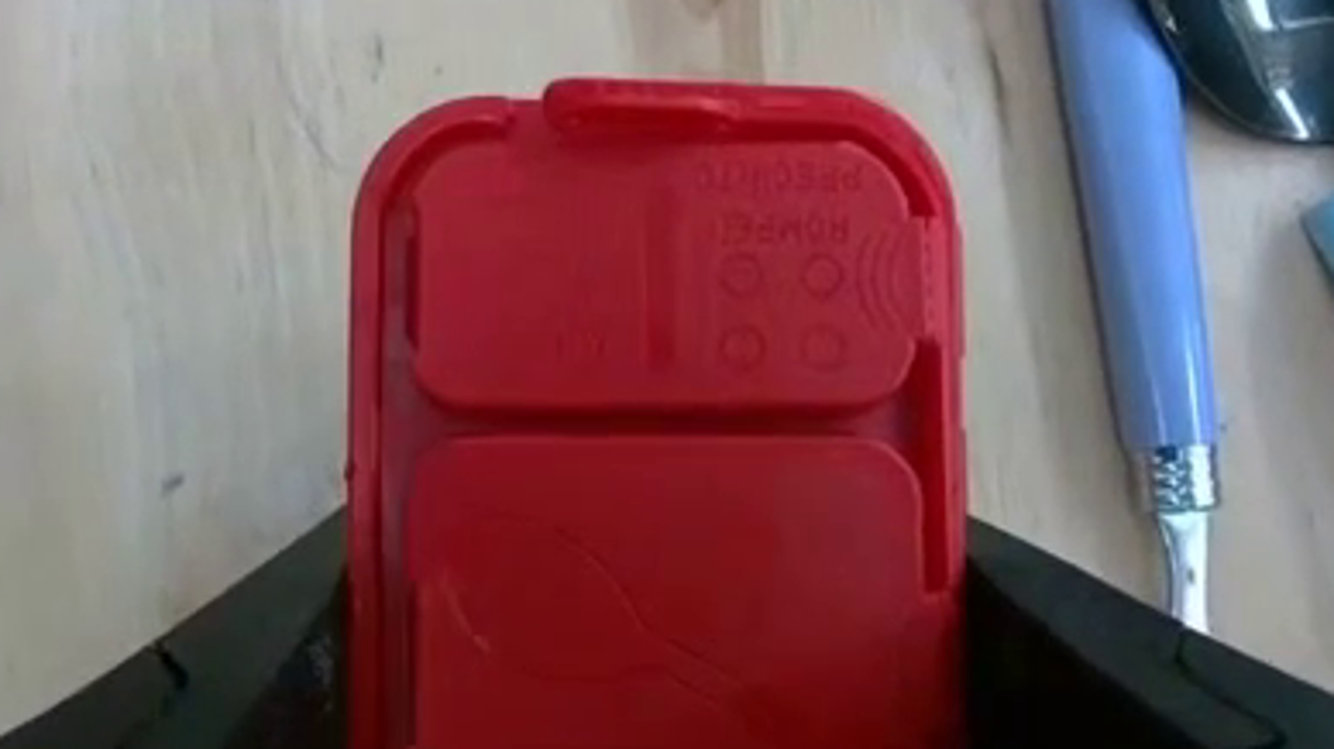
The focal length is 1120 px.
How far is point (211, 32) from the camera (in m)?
0.174
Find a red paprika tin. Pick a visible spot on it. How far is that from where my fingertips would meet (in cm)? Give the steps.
Where the fingertips would meet: pixel (658, 554), depth ≈ 10.9 cm
Red paprika tin: pixel (654, 513), depth ≈ 8.1 cm
Ahead = object depth − fingertip depth = 8.1 − 10.9 = -2.8 cm
Right of the fingertips ≈ -0.3 cm
Down from the fingertips ≈ -0.8 cm
Distance = √(ahead² + right² + down²) = √((-2.8)² + (-0.3)² + (-0.8)²) = 2.9 cm
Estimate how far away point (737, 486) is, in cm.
8.1
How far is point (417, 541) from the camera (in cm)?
8.1
